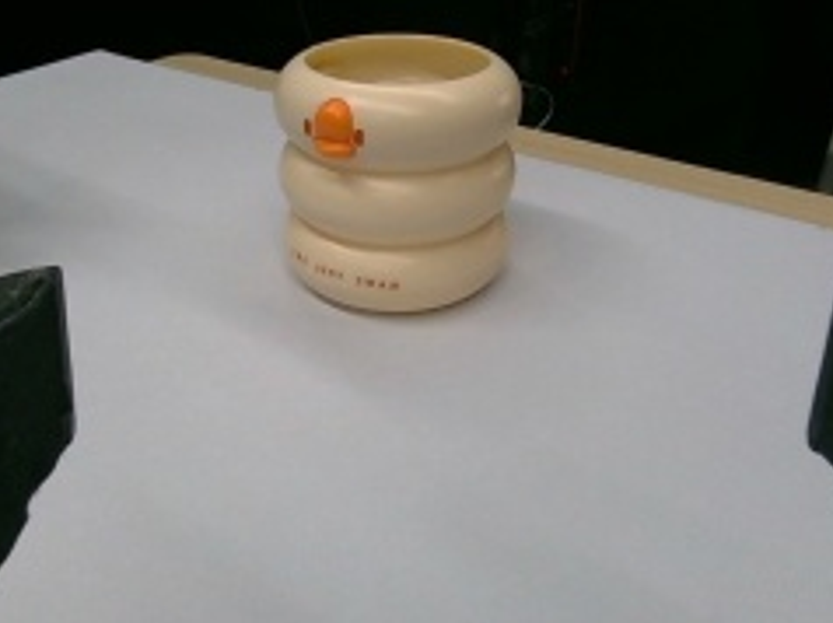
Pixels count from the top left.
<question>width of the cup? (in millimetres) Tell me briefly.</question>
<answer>Best guess: 95 millimeters.</answer>
